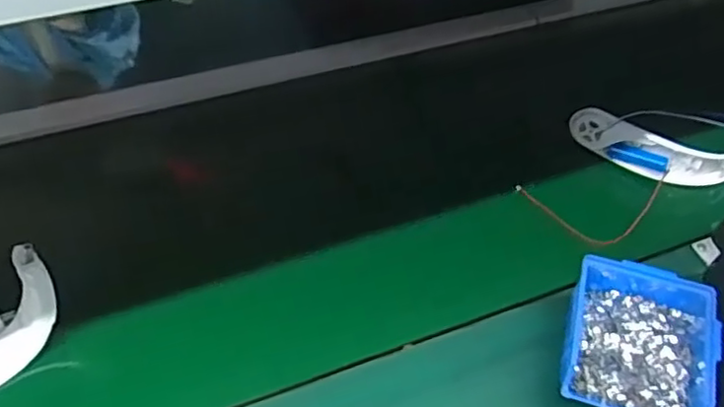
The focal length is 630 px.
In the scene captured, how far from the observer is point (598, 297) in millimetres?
594

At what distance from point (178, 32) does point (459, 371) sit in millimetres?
1497

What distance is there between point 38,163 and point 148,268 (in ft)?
1.094

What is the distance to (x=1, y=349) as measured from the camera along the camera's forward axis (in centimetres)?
57.4

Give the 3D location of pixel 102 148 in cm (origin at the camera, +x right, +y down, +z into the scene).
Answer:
(-56.3, -11.8, 140.8)

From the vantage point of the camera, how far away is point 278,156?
1.496 m

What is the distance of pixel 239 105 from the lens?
144.7cm

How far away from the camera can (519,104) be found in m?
1.227

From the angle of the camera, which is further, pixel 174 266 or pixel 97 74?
pixel 97 74

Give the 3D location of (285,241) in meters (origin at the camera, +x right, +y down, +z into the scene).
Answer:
(-0.186, 0.096, 1.558)

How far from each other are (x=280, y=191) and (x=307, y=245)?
152 mm

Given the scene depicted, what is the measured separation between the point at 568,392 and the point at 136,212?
3.906 feet

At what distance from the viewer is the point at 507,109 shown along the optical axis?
1247mm

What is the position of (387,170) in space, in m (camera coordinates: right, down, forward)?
(0.060, -0.073, 1.434)

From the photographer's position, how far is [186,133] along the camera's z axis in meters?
1.453

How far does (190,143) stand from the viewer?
57.57 inches

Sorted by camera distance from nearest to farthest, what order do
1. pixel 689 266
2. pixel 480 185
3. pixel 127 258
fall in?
pixel 689 266 → pixel 480 185 → pixel 127 258

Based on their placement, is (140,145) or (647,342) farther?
(140,145)

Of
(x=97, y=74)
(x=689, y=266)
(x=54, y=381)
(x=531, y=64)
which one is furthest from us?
(x=97, y=74)

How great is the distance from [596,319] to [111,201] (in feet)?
3.871

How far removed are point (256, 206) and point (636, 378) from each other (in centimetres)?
113.0

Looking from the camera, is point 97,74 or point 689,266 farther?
point 97,74

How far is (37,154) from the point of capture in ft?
4.436
